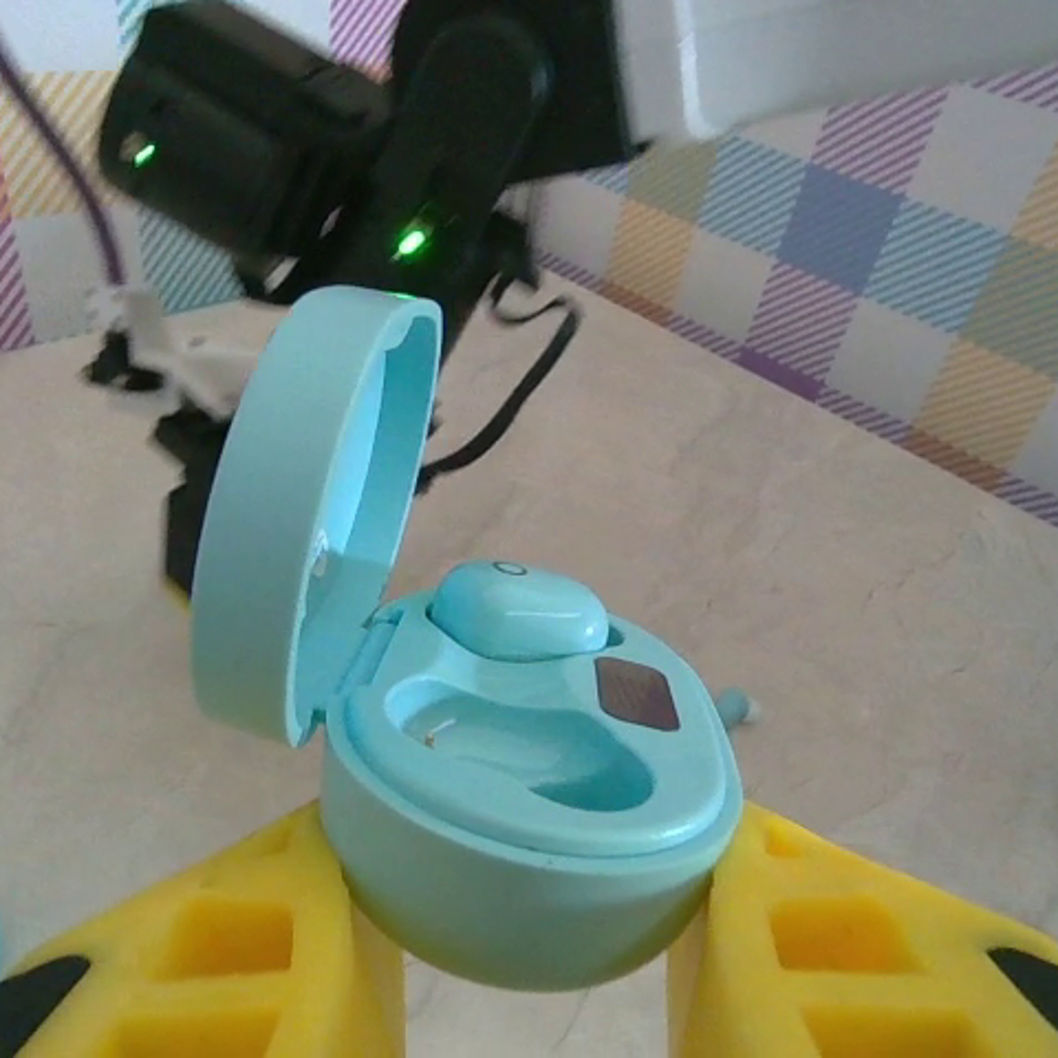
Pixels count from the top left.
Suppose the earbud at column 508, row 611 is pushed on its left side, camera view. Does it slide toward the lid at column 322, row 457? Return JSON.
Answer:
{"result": "no"}
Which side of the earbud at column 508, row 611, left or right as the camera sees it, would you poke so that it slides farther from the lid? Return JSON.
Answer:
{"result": "left"}
